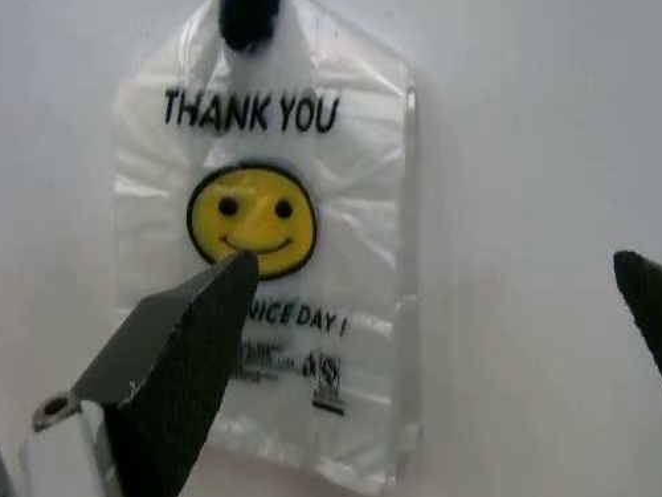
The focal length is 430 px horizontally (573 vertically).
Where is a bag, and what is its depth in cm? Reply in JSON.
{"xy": [276, 253], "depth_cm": 42.9}
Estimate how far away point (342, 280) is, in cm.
41.2
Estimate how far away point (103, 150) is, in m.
0.465
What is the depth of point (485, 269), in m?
0.422
